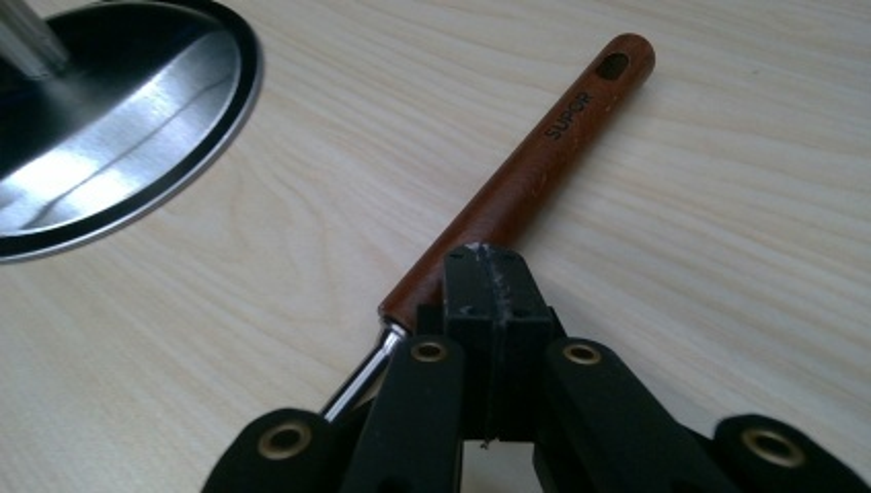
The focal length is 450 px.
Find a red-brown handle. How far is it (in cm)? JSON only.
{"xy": [494, 218], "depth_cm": 10.1}
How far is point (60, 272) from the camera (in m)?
0.140
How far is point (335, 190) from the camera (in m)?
0.145
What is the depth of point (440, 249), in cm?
9.8
